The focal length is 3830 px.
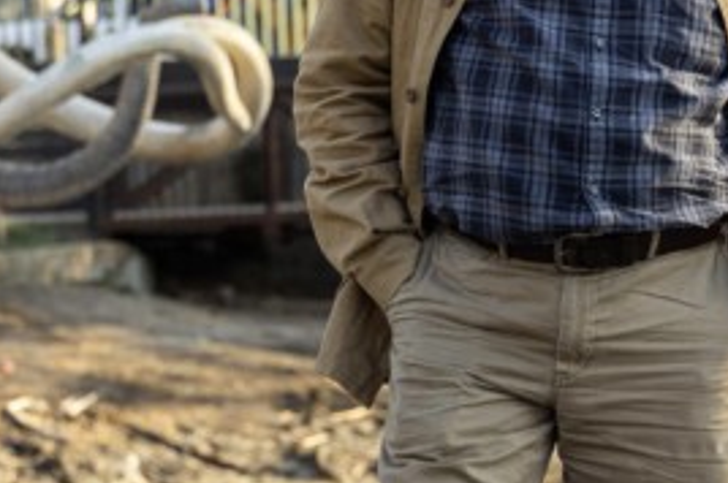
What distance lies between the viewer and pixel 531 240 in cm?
512

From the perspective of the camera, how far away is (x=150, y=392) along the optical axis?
16.5 metres

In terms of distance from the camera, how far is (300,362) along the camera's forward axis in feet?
57.7

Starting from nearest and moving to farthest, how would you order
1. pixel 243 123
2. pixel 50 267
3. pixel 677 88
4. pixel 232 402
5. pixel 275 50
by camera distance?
pixel 677 88 → pixel 243 123 → pixel 232 402 → pixel 50 267 → pixel 275 50

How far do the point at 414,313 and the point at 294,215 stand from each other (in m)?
15.2

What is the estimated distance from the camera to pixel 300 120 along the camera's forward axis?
5.35m

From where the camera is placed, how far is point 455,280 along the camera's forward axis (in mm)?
5166

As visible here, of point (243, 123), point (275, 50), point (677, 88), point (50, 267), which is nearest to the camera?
point (677, 88)

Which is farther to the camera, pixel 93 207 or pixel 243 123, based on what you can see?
pixel 93 207

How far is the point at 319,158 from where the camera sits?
17.4 ft

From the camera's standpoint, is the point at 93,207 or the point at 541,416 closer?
the point at 541,416

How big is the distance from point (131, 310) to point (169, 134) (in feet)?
29.2

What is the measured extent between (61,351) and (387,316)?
11.9 m

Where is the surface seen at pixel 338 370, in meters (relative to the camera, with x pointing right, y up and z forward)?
(-0.04, -0.18, 5.44)

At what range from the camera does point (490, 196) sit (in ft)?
16.8

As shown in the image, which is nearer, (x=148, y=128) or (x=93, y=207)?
(x=148, y=128)

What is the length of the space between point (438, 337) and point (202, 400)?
11309 mm

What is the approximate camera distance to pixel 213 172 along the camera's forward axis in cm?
2108

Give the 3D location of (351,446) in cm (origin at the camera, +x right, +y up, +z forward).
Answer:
(-5, -82, 1542)

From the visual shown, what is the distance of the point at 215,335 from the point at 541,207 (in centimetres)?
1343

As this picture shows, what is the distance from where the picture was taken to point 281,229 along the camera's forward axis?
20536 millimetres

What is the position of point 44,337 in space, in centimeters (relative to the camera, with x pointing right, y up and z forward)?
(-147, -44, 1762)

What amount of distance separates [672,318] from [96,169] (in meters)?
4.48
